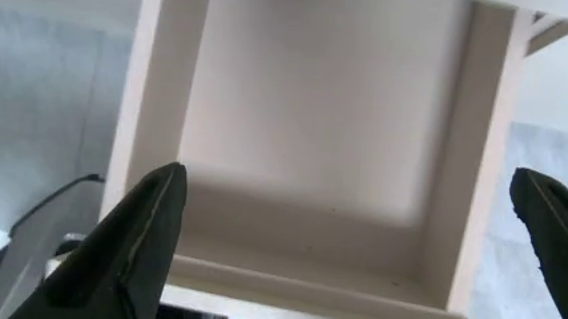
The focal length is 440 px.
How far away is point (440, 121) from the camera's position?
476 mm

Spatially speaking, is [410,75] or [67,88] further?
[67,88]

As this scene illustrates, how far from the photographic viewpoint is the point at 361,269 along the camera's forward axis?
49.9cm

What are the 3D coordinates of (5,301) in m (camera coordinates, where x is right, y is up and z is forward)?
(-0.400, -0.206, 0.647)

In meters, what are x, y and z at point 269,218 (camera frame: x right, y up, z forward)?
(-0.017, -0.071, 0.517)

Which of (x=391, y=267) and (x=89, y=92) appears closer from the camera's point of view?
(x=391, y=267)

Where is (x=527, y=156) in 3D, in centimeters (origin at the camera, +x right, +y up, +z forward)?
(46.5, 0.7, 79.7)

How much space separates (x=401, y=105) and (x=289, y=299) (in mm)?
246

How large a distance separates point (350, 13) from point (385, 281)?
11.59 inches

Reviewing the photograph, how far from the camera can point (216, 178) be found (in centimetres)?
51.9

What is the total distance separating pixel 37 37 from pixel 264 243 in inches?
24.78

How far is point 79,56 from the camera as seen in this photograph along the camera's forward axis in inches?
33.33

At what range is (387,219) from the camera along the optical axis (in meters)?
0.500

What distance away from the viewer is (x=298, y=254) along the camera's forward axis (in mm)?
513

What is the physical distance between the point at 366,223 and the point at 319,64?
0.190m

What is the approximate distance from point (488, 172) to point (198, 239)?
1.061 ft

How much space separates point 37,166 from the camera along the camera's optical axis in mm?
888

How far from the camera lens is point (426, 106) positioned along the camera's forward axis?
47.7 centimetres

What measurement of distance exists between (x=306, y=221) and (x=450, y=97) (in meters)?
0.215

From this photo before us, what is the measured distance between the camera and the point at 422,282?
459mm

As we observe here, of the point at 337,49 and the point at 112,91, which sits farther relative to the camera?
the point at 112,91
